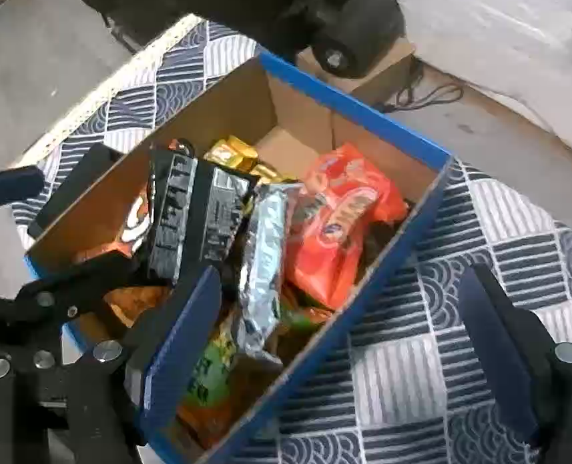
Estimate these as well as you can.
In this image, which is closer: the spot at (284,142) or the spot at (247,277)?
The nearer one is the spot at (247,277).
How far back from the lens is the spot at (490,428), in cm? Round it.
28 cm or so.
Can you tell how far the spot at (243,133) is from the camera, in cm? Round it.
It's about 41 cm away.
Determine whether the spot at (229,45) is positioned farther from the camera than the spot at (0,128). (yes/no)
No.
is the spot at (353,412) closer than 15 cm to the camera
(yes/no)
No.
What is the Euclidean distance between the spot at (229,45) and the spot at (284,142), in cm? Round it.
About 18 cm, straight-line.
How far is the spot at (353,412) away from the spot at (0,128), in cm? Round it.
That's roughly 139 cm.
